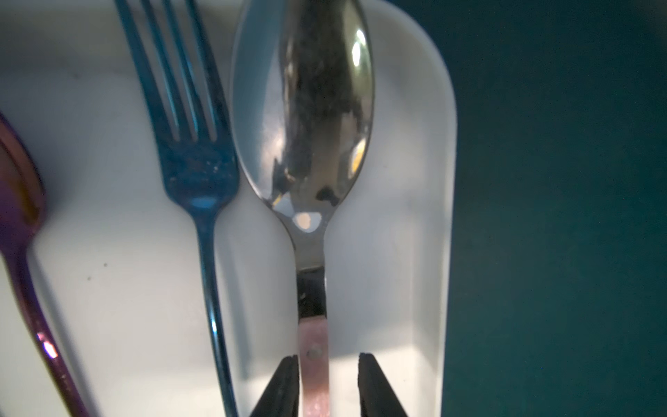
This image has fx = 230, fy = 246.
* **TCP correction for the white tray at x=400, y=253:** Right by 3.1 cm, up by 3.0 cm.
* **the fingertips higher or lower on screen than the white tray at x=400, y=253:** Lower.
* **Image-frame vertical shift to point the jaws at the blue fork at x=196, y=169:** Up.
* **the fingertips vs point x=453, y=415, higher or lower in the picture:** Higher.
